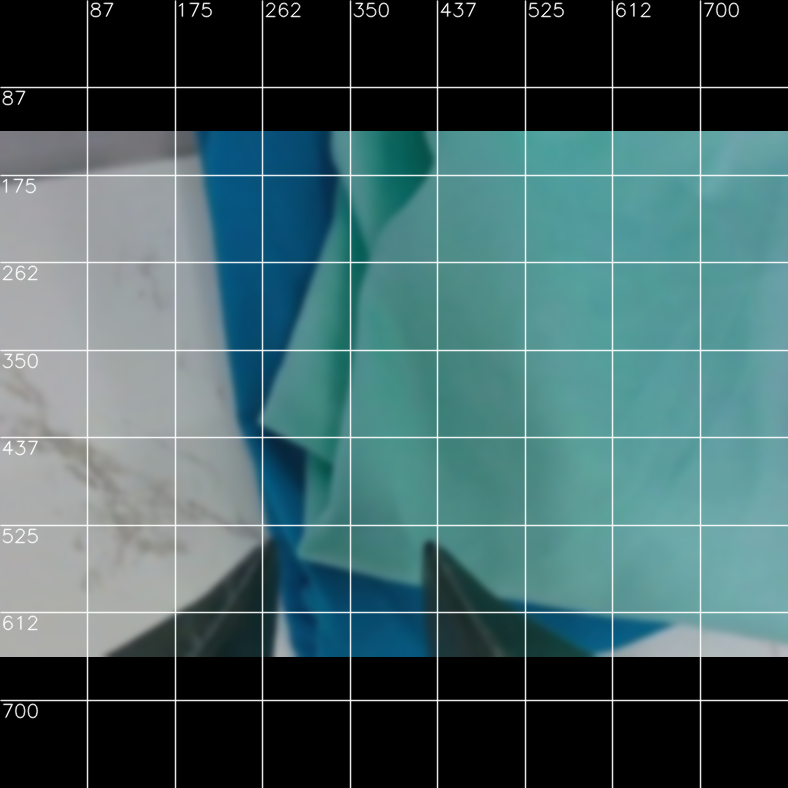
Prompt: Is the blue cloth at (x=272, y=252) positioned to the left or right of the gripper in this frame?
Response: left

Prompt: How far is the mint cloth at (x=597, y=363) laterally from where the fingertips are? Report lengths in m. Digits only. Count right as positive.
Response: 0.071

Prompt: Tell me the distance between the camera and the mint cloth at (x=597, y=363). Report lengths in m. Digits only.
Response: 0.177

